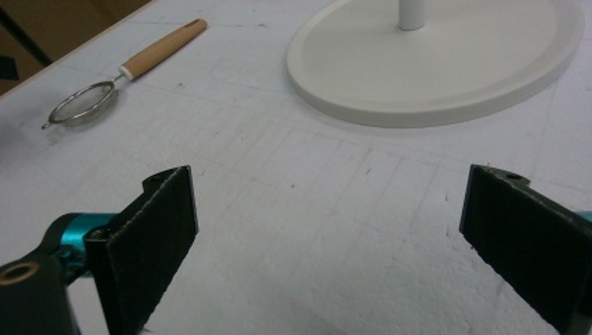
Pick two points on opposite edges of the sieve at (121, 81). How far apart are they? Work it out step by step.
Actual span ≈ 19.3 cm
Edge pixels: (56, 123), (201, 31)
Apparent span = √((201 − 56)² + (123 − 31)²) = 172 px
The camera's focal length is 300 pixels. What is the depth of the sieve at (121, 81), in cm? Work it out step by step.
Distance = focal length × actual span / apparent span = 300 × 19.3 / 172 = 33.7 cm
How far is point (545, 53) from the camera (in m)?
0.18
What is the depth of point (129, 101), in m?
0.31
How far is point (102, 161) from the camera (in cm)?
25.1
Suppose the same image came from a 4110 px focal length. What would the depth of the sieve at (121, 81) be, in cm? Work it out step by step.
Distance = focal length × actual span / apparent span = 4110 × 19.3 / 172 = 461.2 cm
